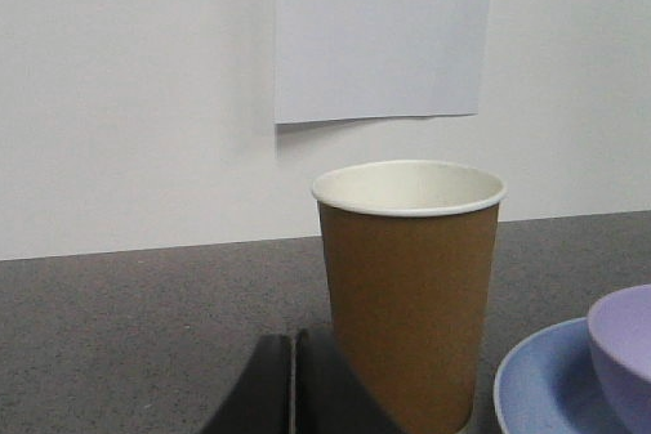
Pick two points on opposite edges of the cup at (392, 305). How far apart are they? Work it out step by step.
Actual span ~ 6.9 cm
Endpoints: (328, 296), (484, 319)
Apparent span = sqrt((484 - 328)**2 + (319 - 296)**2) = 158 px
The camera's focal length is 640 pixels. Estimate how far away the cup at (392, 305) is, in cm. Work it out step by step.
Depth = focal length * actual span / apparent span = 640 * 6.9 / 158 = 27.9 cm
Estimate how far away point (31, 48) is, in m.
0.562
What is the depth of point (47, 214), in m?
0.608
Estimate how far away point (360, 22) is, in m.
0.573
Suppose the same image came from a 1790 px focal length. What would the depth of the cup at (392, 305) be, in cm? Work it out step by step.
Depth = focal length * actual span / apparent span = 1790 * 6.9 / 158 = 78.2 cm
